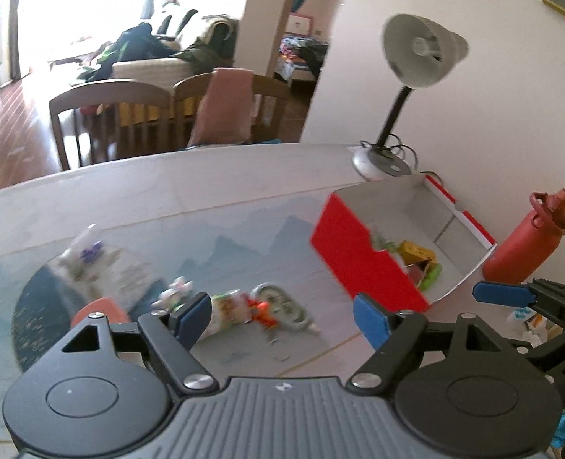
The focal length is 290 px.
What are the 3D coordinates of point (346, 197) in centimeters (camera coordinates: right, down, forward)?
(9.3, -4.7, 41.0)

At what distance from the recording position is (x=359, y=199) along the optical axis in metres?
0.44

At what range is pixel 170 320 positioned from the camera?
10.1 centimetres

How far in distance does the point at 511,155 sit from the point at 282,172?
58.7cm

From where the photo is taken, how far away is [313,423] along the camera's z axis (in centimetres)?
4.7

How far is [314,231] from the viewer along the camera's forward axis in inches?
17.06

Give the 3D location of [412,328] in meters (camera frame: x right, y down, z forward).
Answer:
(0.044, 0.033, 0.086)

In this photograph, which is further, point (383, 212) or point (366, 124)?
point (366, 124)

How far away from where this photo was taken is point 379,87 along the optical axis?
2.777ft

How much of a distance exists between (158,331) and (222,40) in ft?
6.57

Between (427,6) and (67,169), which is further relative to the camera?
(67,169)

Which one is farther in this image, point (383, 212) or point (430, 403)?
point (383, 212)

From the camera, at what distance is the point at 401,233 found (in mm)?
526

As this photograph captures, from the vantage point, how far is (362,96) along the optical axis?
3.019 feet

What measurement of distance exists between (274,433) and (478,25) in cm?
90.3

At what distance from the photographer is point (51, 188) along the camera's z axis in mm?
394

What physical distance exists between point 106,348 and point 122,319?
24.8cm

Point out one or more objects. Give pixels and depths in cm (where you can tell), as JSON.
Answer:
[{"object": "clear bag", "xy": [91, 251]}, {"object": "red water bottle", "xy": [530, 238]}, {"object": "desk lamp", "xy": [419, 58], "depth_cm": 39.4}, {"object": "red box", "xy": [362, 259], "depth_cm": 36.1}]
